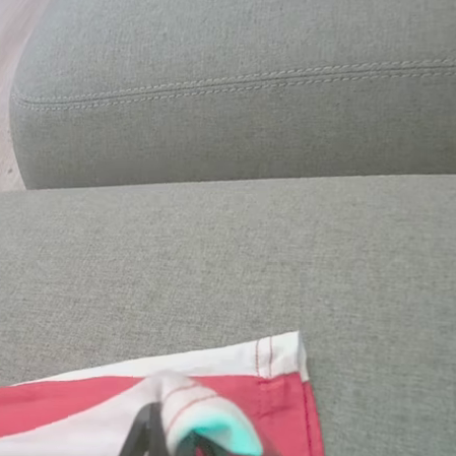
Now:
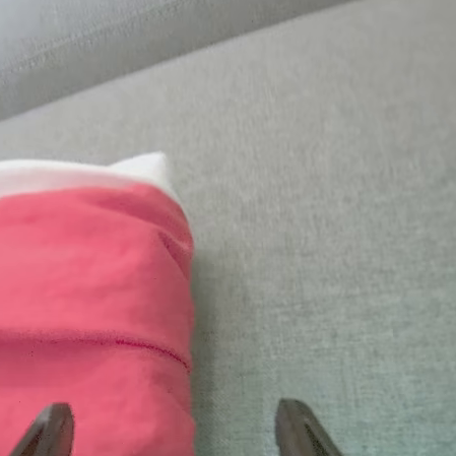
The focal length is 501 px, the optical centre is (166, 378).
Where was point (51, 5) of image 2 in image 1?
[127, 43]
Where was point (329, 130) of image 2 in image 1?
[338, 418]
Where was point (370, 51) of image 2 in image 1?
[410, 313]
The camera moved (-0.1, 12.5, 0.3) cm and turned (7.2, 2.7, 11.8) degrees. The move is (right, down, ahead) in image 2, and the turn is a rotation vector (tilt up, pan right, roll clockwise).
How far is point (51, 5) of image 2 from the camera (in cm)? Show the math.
Match in image 1: (127, 43)
Lens distortion: too large to triangulate
Estimated depth ≈ 45.4 cm
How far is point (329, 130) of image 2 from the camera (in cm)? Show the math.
Match in image 1: (338, 418)
Lens distortion: small
Corrected for the turn = (338, 418) rotated by (-7.2, -2.7, -11.8) degrees = (325, 447)
Parallax in y = 447 - 130 = 317 px
Pixels from centre = 447 - 378 = 69 px
Depth = (focal length * move down - pixels from centre * move ahead) / parallax = (501 * 12.5 - 69 * 0.3) / 317 = (6262.5 - 20.7) / 317 = 6241.8 / 317 = 19.7 cm
